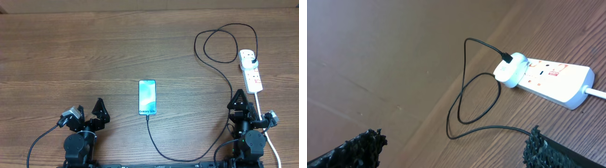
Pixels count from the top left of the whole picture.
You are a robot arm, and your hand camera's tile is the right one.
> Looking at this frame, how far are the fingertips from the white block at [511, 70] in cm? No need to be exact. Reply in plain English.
The straight-line distance between the gripper tips and the white block at [511, 70] is 24 cm.
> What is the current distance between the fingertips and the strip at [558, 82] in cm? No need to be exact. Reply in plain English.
The distance separating the strip at [558, 82] from the fingertips is 21 cm.
